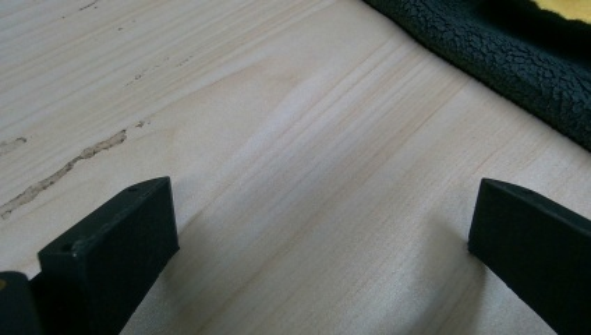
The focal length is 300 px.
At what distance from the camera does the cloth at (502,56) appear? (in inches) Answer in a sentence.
The range from the camera to the cloth at (502,56) is 5 inches.
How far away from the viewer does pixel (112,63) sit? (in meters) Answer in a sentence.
Pixel (112,63) is at a depth of 0.13 meters.
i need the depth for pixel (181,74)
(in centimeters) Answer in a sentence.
The range from the camera to pixel (181,74) is 13 centimeters.
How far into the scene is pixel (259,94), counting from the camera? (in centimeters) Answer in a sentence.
From the viewpoint of this photo, pixel (259,94) is 12 centimeters away.
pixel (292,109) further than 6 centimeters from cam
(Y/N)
Y.
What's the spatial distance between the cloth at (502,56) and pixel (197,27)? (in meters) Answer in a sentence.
From the cloth at (502,56) to pixel (197,27) it is 0.13 meters.
